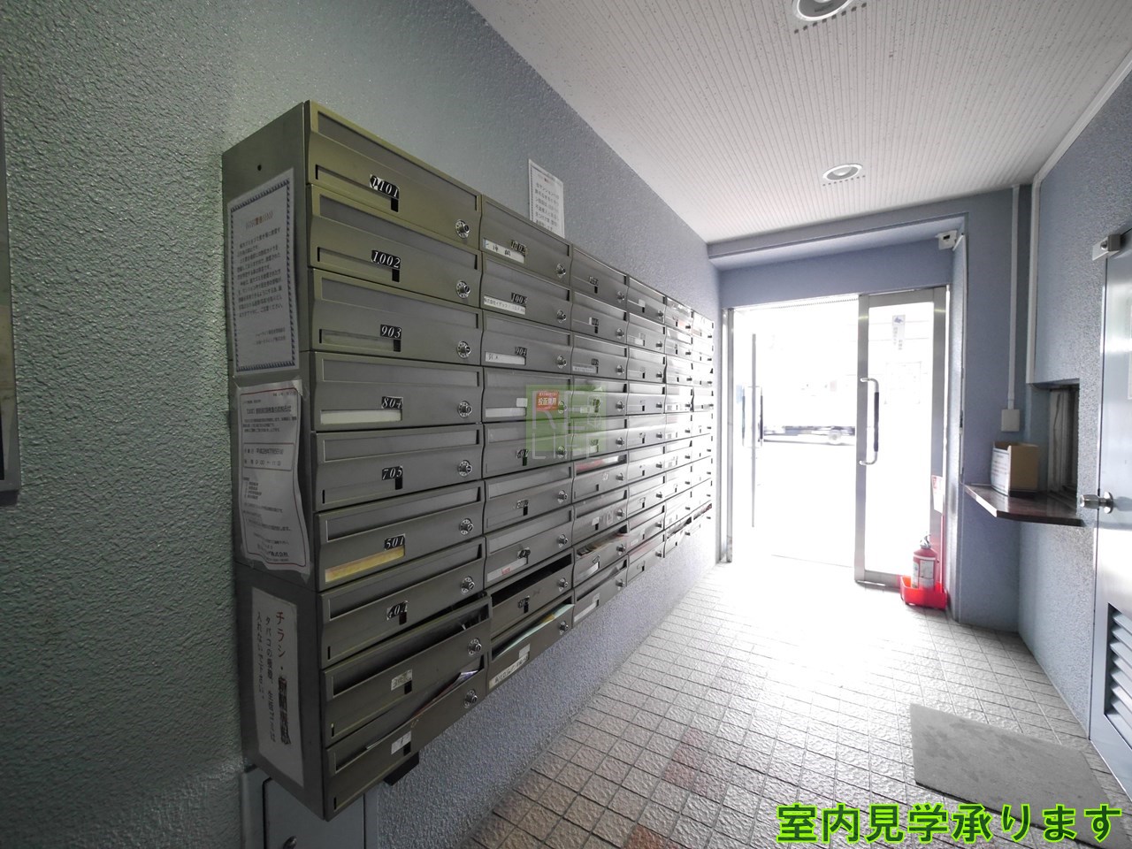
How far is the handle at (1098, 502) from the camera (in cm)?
165.5
